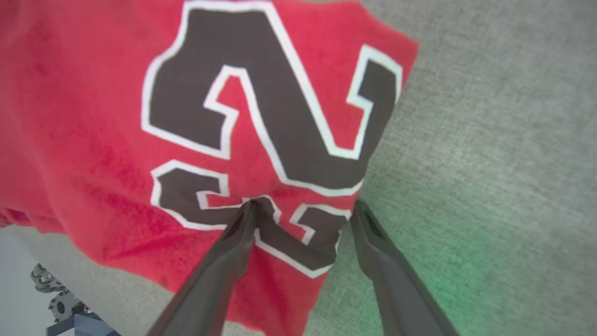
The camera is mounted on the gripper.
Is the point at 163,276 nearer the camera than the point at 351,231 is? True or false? False.
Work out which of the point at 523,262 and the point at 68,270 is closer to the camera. point at 523,262
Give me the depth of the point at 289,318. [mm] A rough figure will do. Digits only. 107
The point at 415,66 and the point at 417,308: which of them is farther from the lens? point at 415,66
